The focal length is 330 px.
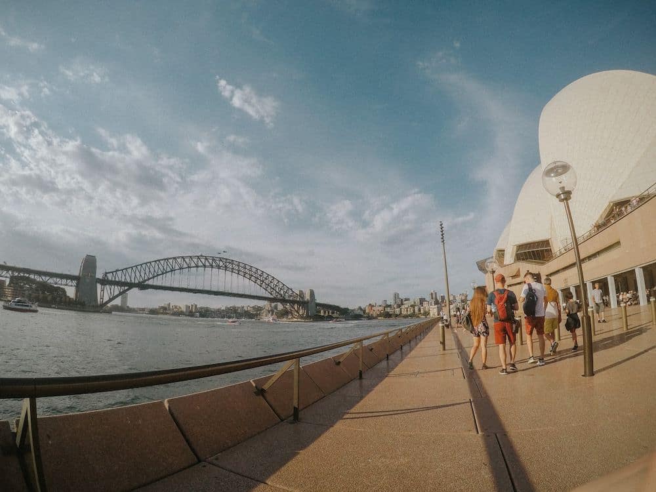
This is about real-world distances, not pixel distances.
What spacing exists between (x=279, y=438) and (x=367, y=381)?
3176 millimetres

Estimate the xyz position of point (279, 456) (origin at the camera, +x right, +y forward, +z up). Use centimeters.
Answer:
(-41, 281, -179)

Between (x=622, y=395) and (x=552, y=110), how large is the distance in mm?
51420

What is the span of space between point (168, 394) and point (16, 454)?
11.6 metres

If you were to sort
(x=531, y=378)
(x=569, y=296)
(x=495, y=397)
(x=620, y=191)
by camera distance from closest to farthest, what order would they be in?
(x=495, y=397) < (x=531, y=378) < (x=569, y=296) < (x=620, y=191)

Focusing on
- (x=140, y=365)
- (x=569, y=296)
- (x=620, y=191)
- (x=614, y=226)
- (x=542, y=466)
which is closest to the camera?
(x=542, y=466)

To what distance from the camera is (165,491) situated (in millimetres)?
2299

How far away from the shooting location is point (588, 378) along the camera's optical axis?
4.79 m

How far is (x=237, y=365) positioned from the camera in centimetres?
295

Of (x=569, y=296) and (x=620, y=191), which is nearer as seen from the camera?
(x=569, y=296)

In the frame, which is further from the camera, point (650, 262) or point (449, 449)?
point (650, 262)

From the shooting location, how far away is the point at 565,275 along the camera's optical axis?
35188mm

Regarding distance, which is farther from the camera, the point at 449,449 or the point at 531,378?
the point at 531,378

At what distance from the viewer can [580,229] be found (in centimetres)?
3897

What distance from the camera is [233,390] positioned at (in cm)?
354

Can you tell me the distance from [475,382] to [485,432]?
7.95 ft

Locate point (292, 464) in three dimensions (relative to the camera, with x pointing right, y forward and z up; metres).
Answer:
(-0.28, 2.66, -1.76)

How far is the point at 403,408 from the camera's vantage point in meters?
4.12

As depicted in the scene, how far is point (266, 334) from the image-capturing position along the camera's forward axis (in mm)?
47844

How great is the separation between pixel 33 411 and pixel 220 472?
1.36 meters

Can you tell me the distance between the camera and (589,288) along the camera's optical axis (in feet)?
101

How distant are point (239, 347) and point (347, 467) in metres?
27.3

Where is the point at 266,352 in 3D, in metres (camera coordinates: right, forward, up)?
(-4.47, 24.02, -7.76)
